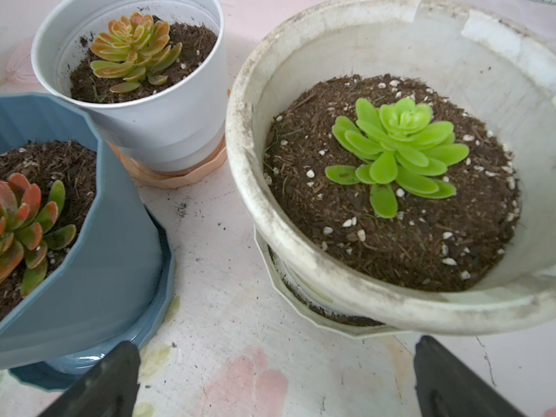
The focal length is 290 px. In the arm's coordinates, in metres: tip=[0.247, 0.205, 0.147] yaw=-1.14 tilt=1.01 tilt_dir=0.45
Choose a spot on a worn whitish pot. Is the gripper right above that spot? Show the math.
Worn whitish pot: at (480, 59)
Going straight down, the gripper lands at: (279, 366)
Gap right in the picture ≈ 0.116 m
Gap up in the picture ≈ 0.139 m
Picture right, in the arm's axes = (cos(yaw), sin(yaw)) = (cos(-1.14), sin(-1.14)) = (0.418, -0.909)
Picture up, in the arm's axes = (-sin(yaw), cos(yaw)) = (0.909, 0.418)
Move = gap right · picture right + gap up · picture up = 0.116 · (0.418, -0.909) + 0.139 · (0.909, 0.418) = (0.175, -0.047) m
Goal = tip + move = (0.247, 0.205) + (0.175, -0.047) = (0.422, 0.158) m
Distance to move = √(0.175² + (-0.047)²) = 0.181 m
Lined up (within 0.02 m)? 0.181 ≥ 0.02, so no
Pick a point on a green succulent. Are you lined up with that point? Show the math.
Green succulent: at (406, 148)
Going straight down, the gripper lands at: (279, 366)
Gap right in the picture ≈ 0.062 m
Gap up in the picture ≈ 0.083 m
Picture right, in the arm's axes = (cos(yaw), sin(yaw)) = (cos(-1.14), sin(-1.14)) = (0.418, -0.909)
Picture up, in the arm's axes = (-sin(yaw), cos(yaw)) = (0.909, 0.418)
Move = gap right · picture right + gap up · picture up = 0.062 · (0.418, -0.909) + 0.083 · (0.909, 0.418) = (0.101, -0.022) m
Goal = tip + move = (0.247, 0.205) + (0.101, -0.022) = (0.348, 0.183) m
Distance to move = √(0.101² + (-0.022)²) = 0.103 m
Lined up (within 0.02 m)? 0.103 ≥ 0.02, so no
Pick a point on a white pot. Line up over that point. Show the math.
White pot: at (166, 129)
Going straight down, the gripper lands at: (279, 366)
Gap right in the picture ≈ -0.077 m
Gap up in the picture ≈ 0.129 m
Picture right, in the arm's axes = (cos(yaw), sin(yaw)) = (cos(-1.14), sin(-1.14)) = (0.418, -0.909)
Picture up, in the arm's axes = (-sin(yaw), cos(yaw)) = (0.909, 0.418)
Move = gap right · picture right + gap up · picture up = -0.077 · (0.418, -0.909) + 0.129 · (0.909, 0.418) = (0.085, 0.124) m
Goal = tip + move = (0.247, 0.205) + (0.085, 0.124) = (0.332, 0.329) m
Distance to move = √(0.085² + 0.124²) = 0.150 m
Already lined up (within 0.02 m)? 0.150 ≥ 0.02, so no
